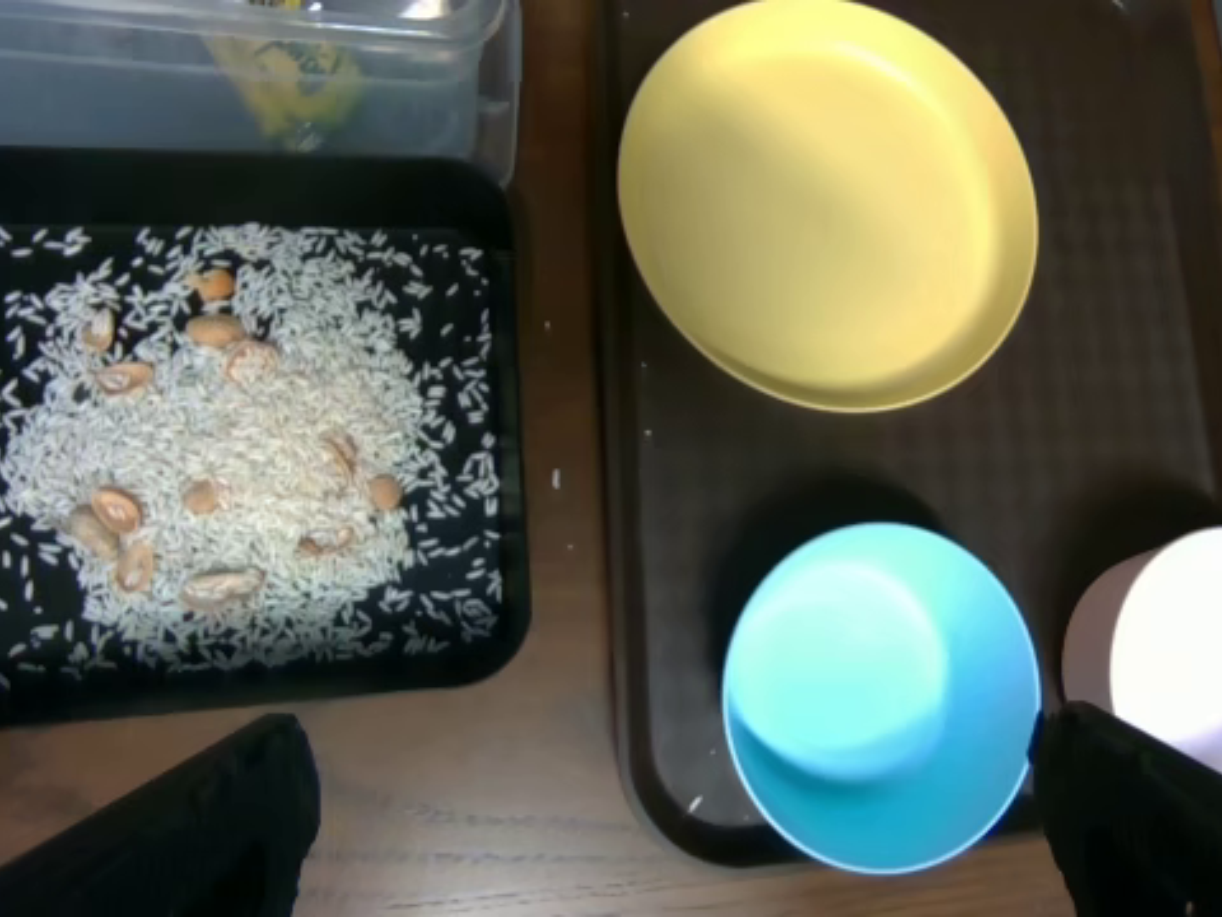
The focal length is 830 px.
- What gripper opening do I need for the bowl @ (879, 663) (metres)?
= 0.115
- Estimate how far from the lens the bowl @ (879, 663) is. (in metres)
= 0.327
